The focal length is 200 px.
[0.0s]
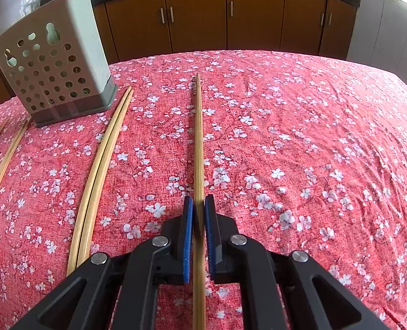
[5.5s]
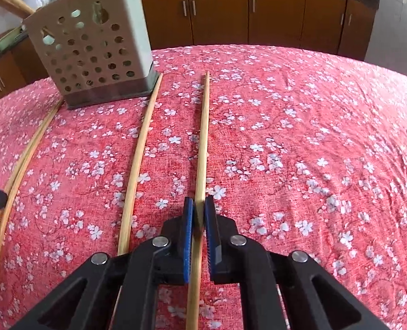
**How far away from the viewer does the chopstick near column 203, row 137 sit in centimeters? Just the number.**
16.3

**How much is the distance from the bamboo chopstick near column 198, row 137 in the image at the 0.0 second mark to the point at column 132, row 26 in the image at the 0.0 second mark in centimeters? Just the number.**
124.0

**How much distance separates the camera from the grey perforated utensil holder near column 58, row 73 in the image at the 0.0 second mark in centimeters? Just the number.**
15.1

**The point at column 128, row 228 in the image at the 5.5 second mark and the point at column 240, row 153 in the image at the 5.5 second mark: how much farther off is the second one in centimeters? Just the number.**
3.4

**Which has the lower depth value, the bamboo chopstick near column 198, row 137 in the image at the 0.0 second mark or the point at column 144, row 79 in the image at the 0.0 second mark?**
bamboo chopstick near column 198, row 137 in the image at the 0.0 second mark

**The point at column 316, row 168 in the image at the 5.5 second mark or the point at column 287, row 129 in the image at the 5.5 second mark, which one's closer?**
point at column 316, row 168 in the image at the 5.5 second mark

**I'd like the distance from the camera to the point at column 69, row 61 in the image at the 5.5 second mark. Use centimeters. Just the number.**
16.0

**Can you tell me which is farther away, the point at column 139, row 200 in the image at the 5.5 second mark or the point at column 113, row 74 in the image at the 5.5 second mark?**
point at column 113, row 74 in the image at the 5.5 second mark

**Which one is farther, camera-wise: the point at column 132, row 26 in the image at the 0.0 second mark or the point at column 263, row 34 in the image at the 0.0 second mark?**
point at column 263, row 34 in the image at the 0.0 second mark

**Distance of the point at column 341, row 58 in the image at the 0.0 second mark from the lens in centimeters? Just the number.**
128.0

